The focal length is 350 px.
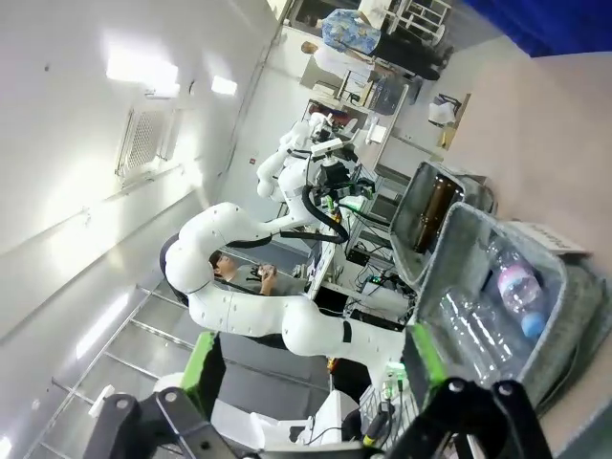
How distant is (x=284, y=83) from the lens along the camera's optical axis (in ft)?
17.463

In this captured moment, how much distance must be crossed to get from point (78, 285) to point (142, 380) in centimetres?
123.1

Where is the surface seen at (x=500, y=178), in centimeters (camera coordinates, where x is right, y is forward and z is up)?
(37.1, 57.9, 10.9)

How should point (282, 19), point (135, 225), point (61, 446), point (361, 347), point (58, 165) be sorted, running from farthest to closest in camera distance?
1. point (282, 19)
2. point (135, 225)
3. point (61, 446)
4. point (58, 165)
5. point (361, 347)

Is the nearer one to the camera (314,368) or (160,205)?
(160,205)

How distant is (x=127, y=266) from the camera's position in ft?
11.661

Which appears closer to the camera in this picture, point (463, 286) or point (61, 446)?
point (463, 286)

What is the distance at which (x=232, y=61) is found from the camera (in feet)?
13.883

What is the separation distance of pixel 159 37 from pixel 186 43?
53.5 cm

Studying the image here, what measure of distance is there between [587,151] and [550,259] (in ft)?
0.748

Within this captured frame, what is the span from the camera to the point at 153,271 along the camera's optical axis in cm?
427.6

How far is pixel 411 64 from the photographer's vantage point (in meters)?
3.696

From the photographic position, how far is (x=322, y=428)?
1073 mm

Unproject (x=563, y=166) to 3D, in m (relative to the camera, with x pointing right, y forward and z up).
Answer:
(0.385, 0.406, 0.103)

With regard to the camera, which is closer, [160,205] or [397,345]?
[397,345]

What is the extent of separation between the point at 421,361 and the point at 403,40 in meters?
4.345

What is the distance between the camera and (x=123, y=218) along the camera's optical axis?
312.5 centimetres

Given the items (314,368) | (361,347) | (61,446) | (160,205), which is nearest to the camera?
(361,347)

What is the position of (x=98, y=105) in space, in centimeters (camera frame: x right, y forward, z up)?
(-156.4, 213.8, 98.1)

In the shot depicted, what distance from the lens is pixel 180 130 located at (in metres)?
3.629

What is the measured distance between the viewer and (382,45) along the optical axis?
362.6 centimetres

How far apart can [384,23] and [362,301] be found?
3.525 meters

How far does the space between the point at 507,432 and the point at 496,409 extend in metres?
0.011
